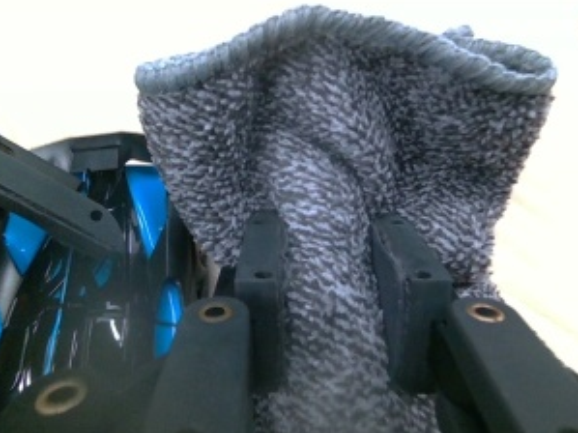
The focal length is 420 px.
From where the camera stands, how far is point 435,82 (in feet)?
0.25

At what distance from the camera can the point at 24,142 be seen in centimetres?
18.8

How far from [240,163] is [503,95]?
49 mm

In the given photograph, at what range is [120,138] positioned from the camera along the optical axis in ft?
0.47

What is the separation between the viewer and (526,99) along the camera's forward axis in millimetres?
74

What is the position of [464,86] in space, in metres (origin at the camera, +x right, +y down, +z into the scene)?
(0.031, -0.023, 0.074)

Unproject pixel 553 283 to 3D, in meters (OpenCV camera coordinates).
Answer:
(0.089, 0.022, 0.141)

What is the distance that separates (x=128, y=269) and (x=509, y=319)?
10.1cm

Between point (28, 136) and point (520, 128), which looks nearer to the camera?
point (520, 128)

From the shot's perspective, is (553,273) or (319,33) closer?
(319,33)

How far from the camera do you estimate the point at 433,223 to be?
86 mm

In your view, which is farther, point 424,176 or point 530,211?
point 530,211

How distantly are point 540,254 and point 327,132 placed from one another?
107 millimetres

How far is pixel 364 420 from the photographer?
73mm

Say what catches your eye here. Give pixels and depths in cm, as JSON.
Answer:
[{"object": "blue toy car", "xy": [74, 308], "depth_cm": 11.7}, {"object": "grey knitted cloth", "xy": [343, 145], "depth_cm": 8.2}]

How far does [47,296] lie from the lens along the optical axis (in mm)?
119

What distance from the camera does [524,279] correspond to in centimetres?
14.2
